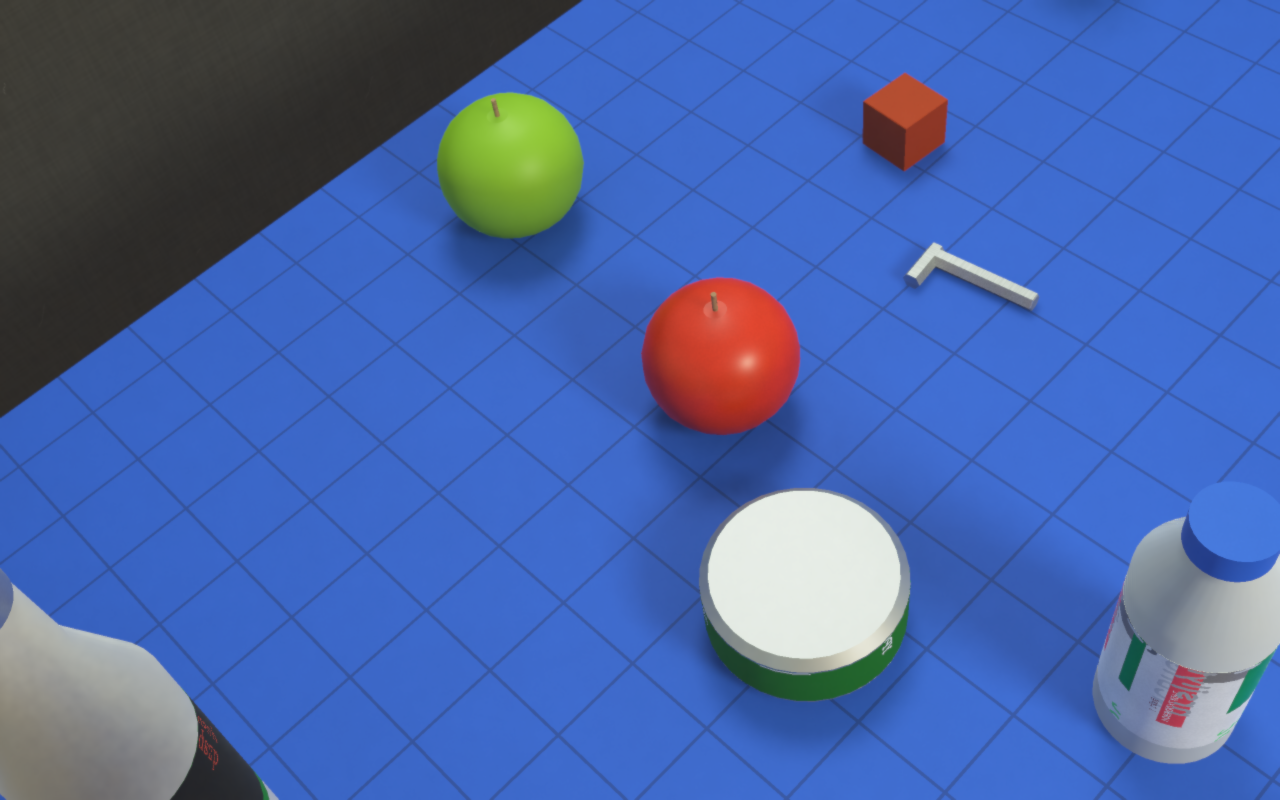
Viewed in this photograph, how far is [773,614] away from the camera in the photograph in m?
0.560

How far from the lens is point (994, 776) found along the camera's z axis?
547 mm

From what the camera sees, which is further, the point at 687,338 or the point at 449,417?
the point at 449,417

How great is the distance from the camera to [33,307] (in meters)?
1.123

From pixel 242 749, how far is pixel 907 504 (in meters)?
0.302

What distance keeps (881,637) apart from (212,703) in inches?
11.19

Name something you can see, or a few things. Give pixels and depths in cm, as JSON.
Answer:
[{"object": "can", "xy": [805, 594], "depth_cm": 56.4}, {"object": "bottle", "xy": [1193, 626], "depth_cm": 46.7}]

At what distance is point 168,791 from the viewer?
0.455 m

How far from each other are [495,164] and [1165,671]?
386mm

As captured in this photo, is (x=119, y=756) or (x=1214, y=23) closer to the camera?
(x=119, y=756)

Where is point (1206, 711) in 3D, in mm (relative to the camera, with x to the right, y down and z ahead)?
(201, 111, 503)

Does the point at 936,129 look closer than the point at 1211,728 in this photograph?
No

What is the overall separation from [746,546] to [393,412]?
0.666 ft

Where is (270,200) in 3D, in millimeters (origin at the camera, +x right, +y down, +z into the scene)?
(-323, -175, 1240)

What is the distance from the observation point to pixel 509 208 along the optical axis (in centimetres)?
70.3

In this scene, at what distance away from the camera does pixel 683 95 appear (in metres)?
0.798

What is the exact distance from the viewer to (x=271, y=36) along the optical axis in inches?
45.20

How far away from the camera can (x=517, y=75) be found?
82.5cm
